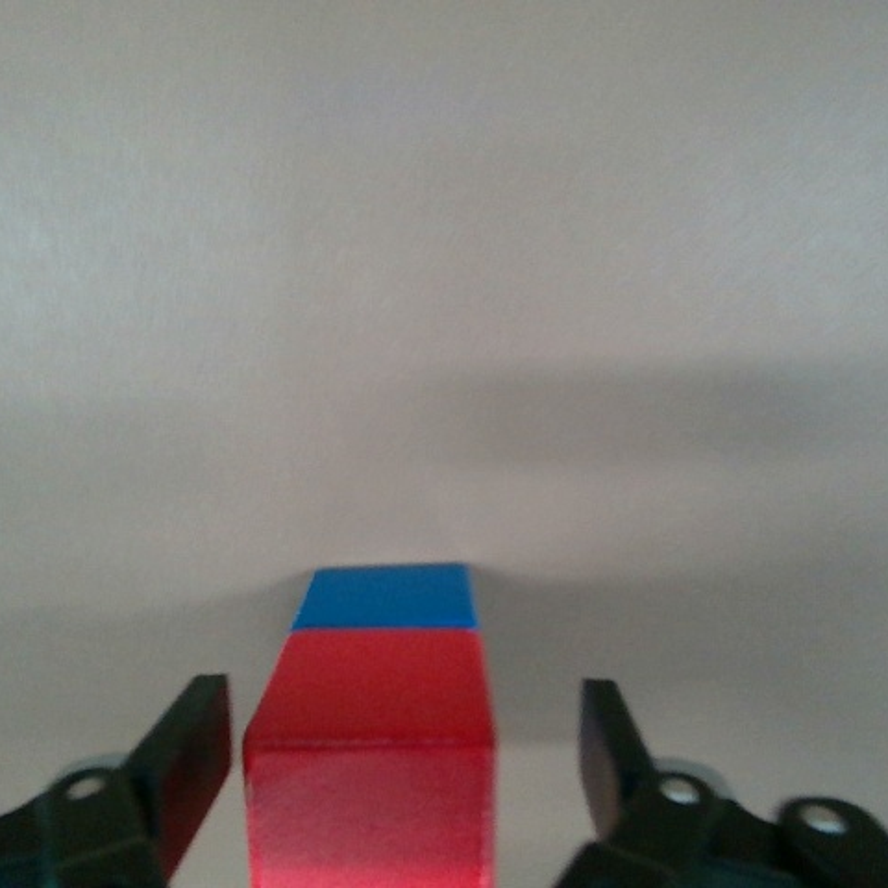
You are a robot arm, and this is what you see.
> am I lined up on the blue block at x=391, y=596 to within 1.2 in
yes
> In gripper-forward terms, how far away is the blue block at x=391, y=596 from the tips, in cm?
4.8 cm
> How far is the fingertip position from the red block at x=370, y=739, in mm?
24 mm
